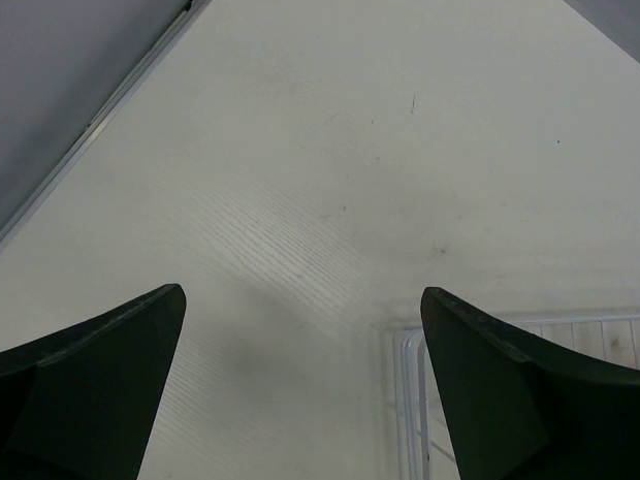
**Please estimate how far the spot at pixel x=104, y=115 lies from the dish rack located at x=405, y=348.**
31.2 centimeters

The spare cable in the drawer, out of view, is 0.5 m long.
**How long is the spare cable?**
0.5 m

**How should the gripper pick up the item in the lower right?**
Grip it firmly by its top rim and lift slowly so the wires don't snag.

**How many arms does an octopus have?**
Eight

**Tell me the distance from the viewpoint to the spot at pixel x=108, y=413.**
9.5 centimeters

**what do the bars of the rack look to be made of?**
Metal wire, possibly coated

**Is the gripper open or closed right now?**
It's open, with a wide gap between the fingers.

